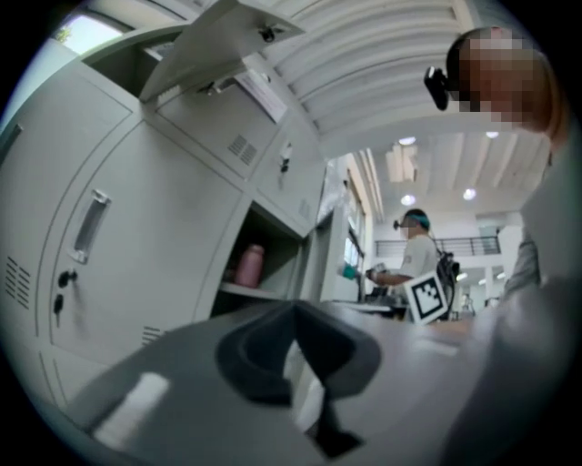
### Less than 50 cm from the camera: is that where the spot at pixel [384, 124] is?
No

### For this image, determine the depth of the pink bottle at pixel [249, 265].
40.9 cm

### I'd like to know the distance between the pink bottle at pixel [249, 265] and the spot at pixel [384, 124].
160.5 cm

### Give the 3D distance separating the spot at pixel [210, 178] and the spot at pixel [190, 233].
11.6 cm

### Is the spot at pixel [401, 143] set back farther from the camera than the spot at pixel [354, 117]?
Yes

### Between the spot at pixel [210, 178] and the spot at pixel [233, 309], which is further from where the shot was taken?
The spot at pixel [233, 309]

### How far away from the viewer does the spot at pixel [190, 233] sit?
21.4 cm

### I'd like the distance from the camera to the spot at pixel [371, 156].
356.6 cm

